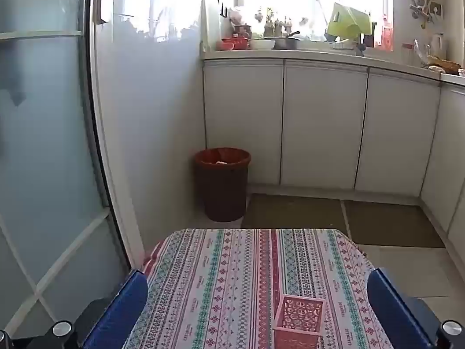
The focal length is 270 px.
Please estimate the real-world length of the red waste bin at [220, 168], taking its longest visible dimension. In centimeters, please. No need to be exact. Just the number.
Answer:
38
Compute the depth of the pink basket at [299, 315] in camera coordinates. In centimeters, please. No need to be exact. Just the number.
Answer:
46
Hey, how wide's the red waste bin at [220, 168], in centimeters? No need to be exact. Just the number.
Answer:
24
